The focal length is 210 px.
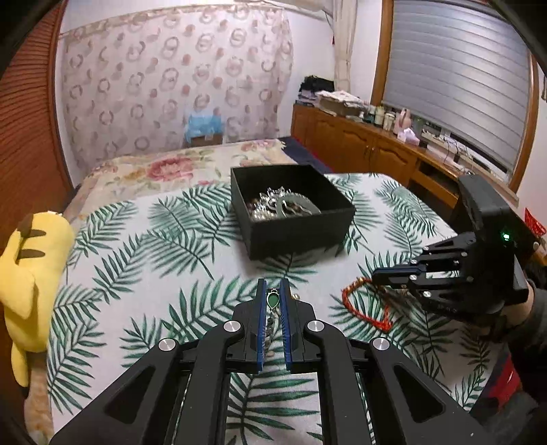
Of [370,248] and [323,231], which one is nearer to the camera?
[323,231]

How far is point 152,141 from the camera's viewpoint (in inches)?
66.12

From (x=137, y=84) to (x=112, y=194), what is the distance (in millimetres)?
1295

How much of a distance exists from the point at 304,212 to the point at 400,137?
141.3cm

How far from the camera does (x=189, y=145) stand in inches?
68.21

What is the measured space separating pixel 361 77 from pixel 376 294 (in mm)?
2259

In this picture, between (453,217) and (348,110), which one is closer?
(453,217)

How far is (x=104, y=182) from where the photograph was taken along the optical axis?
2.743 ft

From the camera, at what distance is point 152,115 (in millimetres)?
1538

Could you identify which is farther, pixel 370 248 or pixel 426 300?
pixel 370 248

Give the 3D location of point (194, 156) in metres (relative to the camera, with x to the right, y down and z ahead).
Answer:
(-0.476, -0.401, 1.170)

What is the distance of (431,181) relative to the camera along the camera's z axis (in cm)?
101.9

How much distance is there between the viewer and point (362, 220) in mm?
317

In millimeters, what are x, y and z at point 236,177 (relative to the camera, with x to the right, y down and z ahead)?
(-53, -65, 294)

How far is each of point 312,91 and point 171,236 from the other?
2191mm

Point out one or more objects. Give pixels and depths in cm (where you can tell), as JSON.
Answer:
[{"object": "square black box", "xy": [301, 226], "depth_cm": 22.3}, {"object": "fine metal chain", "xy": [272, 301]}, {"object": "soft yellow plush toy", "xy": [30, 284]}]

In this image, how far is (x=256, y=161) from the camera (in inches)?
46.79

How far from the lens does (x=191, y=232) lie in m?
0.26
